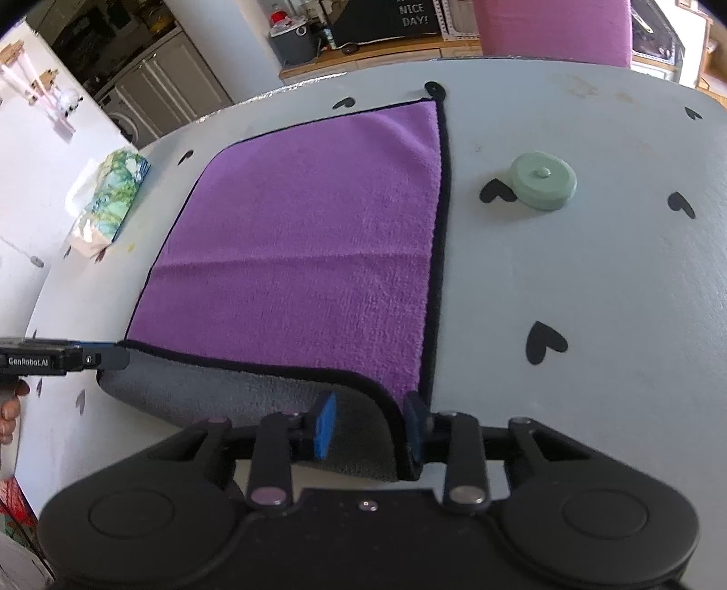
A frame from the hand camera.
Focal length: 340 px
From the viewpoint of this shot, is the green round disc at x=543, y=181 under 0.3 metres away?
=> yes
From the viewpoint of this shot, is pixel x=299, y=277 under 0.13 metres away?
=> no
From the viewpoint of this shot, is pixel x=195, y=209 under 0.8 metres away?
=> yes
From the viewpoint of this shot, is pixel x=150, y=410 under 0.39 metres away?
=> yes
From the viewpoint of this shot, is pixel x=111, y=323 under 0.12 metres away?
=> no
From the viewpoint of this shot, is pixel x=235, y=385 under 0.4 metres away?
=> yes
